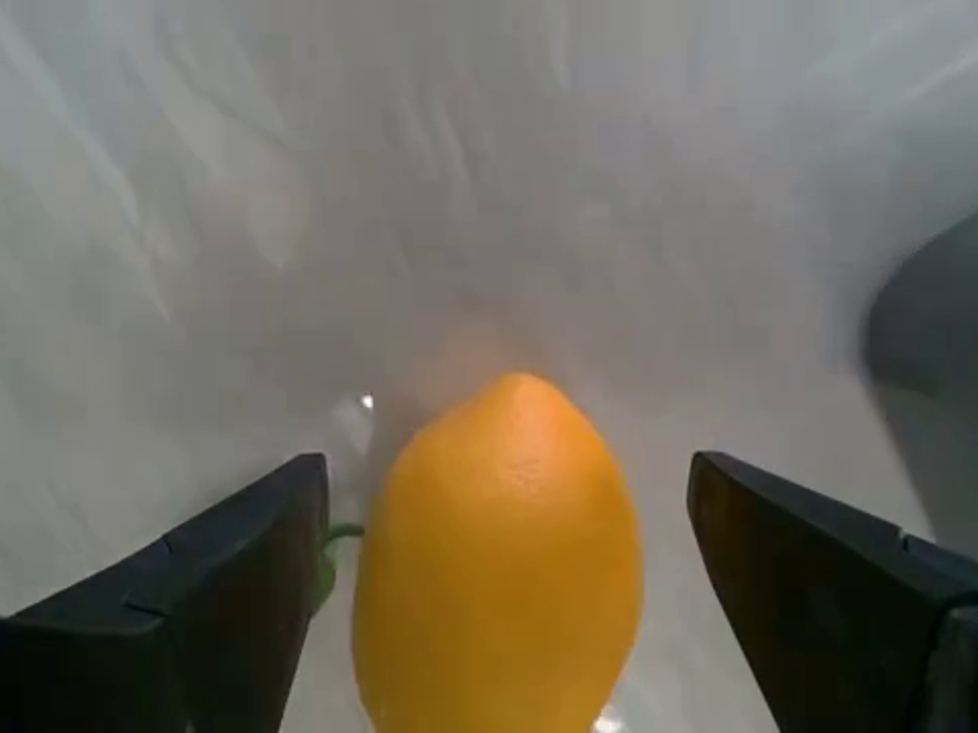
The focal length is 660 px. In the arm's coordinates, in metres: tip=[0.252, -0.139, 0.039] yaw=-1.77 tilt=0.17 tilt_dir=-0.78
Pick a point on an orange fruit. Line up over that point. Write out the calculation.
Orange fruit: at (496, 550)
Going straight down, the gripper lands at: (512, 457)
Error right in the picture: about -0.003 m
Error up in the picture: about -0.015 m
Picture right, in the arm's axes = (cos(yaw), sin(yaw)) = (cos(-1.77), sin(-1.77)) = (-0.198, -0.980)
Picture up, in the arm's axes = (-sin(yaw), cos(yaw)) = (0.980, -0.198)
Move = error right * picture right + error up * picture up = -0.003 * (-0.198, -0.980) + (-0.015) * (0.980, -0.198) = (-0.014, 0.006) m
New position = tip + move = (0.252, -0.139) + (-0.014, 0.006) = (0.238, -0.133) m
Length of the move = sqrt((-0.014)^2 + 0.006^2) = 0.015 m
Lined up already (within 0.02 m)? 0.015 < 0.02, so yes
